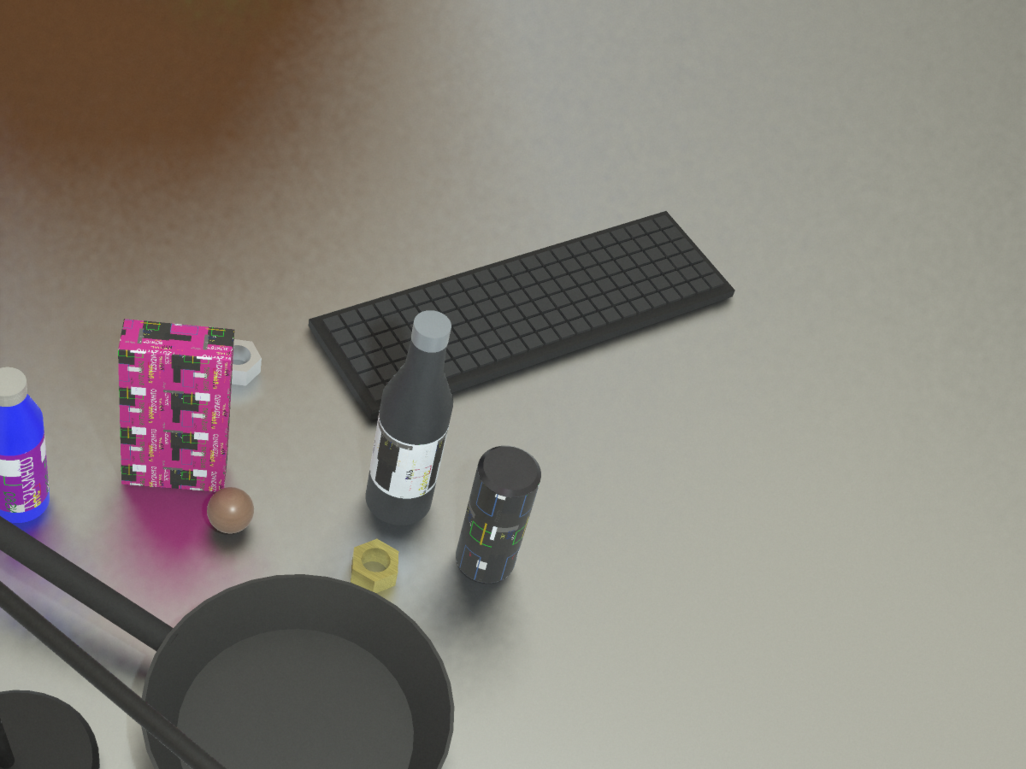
<question>Estimate, in the real 3D scene, the distance from the can near (498, 513) to the bottle near (412, 427).
a. 0.32 meters b. 0.18 meters c. 0.10 meters</question>
<answer>c. 0.10 meters</answer>
<question>Estimate, in the real 3D scene, the distance from the nut near (379, 555) to the ball near (230, 510).
a. 0.25 meters b. 0.07 meters c. 0.47 meters d. 0.13 meters</question>
<answer>d. 0.13 meters</answer>
<question>Estimate, in the real 3D scene, the distance from pixel (893, 103) to pixel (714, 152).
a. 0.13 meters b. 0.28 meters</question>
<answer>b. 0.28 meters</answer>
<question>Estimate, in the real 3D scene, the distance from pixel (1015, 22) to pixel (231, 738).
a. 0.91 meters b. 1.48 meters c. 0.56 meters</question>
<answer>b. 1.48 meters</answer>
<question>Estimate, in the real 3D scene, the distance from pixel (337, 680) to pixel (189, 644).
a. 0.12 meters b. 0.19 meters c. 0.28 meters</question>
<answer>a. 0.12 meters</answer>
<question>I want to know how far the nut near (379, 555) is from the camera.
a. 1.34 meters b. 1.91 meters</question>
<answer>a. 1.34 meters</answer>
